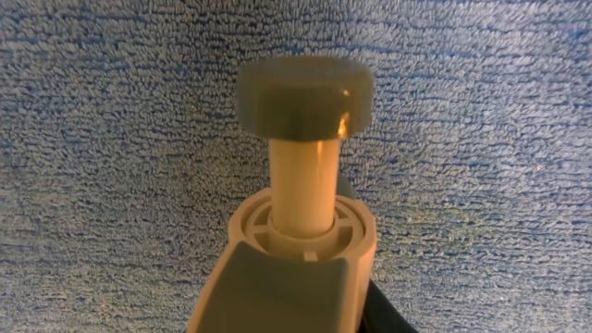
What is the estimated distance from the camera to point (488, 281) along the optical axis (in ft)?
0.408

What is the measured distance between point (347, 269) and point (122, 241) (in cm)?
11.0

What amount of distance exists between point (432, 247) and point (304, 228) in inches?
2.97

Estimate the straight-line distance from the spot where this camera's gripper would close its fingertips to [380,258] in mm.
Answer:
47

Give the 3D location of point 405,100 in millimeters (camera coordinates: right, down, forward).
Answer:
(40, -23, 104)

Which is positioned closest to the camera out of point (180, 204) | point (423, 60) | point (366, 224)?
point (366, 224)

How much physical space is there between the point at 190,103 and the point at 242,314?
7.8 cm

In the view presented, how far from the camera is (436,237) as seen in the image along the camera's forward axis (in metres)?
0.120

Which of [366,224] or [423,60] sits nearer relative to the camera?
[366,224]

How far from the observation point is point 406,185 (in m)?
0.114

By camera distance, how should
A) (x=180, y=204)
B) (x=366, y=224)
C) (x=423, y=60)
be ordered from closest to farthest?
(x=366, y=224)
(x=423, y=60)
(x=180, y=204)

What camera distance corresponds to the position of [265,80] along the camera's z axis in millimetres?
62

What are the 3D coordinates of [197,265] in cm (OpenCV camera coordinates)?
(-4.1, 4.3, 13.2)

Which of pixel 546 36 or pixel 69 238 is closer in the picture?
pixel 546 36

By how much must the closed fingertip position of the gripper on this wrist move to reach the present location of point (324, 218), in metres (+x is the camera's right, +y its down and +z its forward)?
(0.008, -0.023, -0.024)

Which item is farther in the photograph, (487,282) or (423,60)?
(487,282)

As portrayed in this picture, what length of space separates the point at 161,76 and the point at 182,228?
6.2 cm

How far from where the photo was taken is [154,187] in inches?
4.79

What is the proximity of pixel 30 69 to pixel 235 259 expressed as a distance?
0.110 metres

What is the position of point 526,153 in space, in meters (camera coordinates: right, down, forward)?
(0.085, -0.005, 0.106)

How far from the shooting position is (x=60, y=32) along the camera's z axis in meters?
0.105

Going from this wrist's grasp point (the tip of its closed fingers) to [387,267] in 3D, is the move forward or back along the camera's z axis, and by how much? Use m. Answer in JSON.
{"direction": "forward", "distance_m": 0.029}

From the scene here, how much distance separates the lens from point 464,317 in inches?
5.16

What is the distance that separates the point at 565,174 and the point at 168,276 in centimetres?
16.4

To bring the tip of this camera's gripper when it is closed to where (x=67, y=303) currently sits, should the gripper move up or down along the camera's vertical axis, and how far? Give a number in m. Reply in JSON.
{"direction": "down", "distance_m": 0.031}

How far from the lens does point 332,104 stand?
0.061 m

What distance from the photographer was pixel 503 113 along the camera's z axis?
10.2 centimetres
